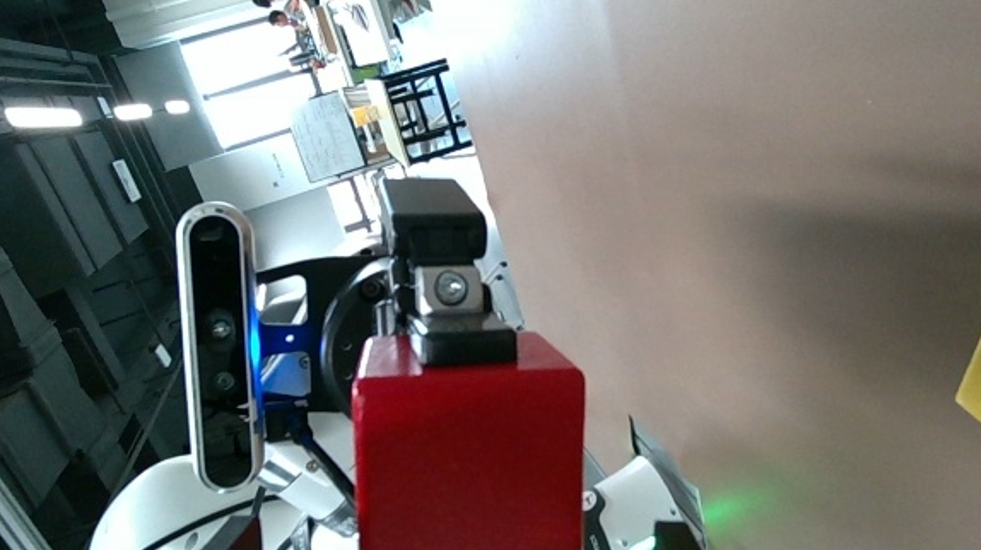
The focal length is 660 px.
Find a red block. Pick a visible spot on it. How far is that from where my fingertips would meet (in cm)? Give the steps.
Where the fingertips would meet: at (465, 535), depth ~ 16.4 cm
Red block: at (467, 450), depth ~ 16.5 cm
Forward = object depth - fingertip depth = 16.5 - 16.4 = 0.1 cm
Right of the fingertips ~ 0.1 cm
Down from the fingertips ~ -2.1 cm
Distance = sqrt(forward**2 + right**2 + down**2) = sqrt(0.1**2 + 0.1**2 + (-2.1)**2) = 2.1 cm
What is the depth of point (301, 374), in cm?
29.0
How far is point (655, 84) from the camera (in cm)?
56.1
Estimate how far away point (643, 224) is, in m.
0.690
